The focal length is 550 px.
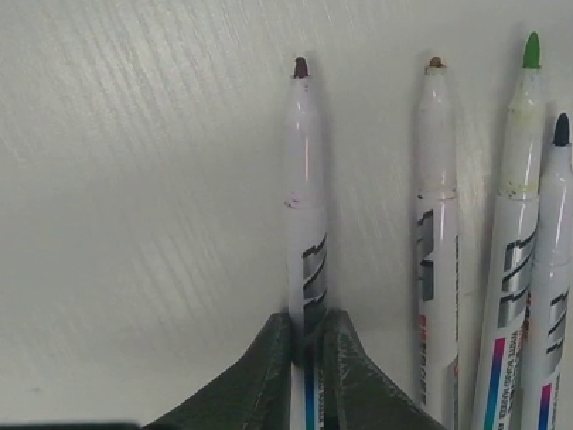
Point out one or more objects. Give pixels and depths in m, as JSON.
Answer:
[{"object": "glossy pen", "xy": [306, 212], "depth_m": 0.129}]

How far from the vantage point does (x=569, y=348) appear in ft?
0.474

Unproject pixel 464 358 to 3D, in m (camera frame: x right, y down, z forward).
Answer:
(0.049, 0.040, 0.147)

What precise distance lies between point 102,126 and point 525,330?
117mm

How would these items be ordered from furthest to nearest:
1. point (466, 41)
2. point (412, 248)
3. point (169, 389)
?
point (169, 389) > point (412, 248) > point (466, 41)

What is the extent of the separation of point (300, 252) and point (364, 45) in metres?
0.049

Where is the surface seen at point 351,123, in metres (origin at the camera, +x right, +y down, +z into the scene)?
(0.015, -0.021, 0.126)

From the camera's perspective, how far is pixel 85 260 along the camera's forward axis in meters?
0.147

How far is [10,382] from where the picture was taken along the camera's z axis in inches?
6.54

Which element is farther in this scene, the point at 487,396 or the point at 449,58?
the point at 487,396

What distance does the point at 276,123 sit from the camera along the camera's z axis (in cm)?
12.8

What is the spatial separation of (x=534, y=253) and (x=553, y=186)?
1.8cm

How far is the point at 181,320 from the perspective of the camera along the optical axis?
0.152 metres

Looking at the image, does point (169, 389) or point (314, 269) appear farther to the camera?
point (169, 389)

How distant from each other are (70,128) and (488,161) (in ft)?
0.320

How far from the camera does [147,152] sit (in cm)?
13.3

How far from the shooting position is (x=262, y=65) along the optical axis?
0.402ft

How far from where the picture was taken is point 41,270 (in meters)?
0.149
